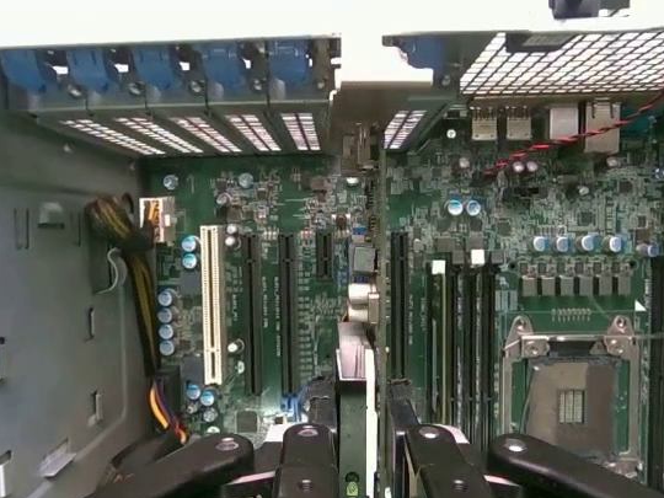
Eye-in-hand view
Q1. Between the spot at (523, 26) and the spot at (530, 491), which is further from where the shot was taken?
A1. the spot at (523, 26)

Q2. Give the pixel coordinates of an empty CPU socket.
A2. (572, 399)

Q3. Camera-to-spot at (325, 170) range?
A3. 10.5 in

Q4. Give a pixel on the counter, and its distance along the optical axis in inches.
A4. I can't find the counter in this picture.

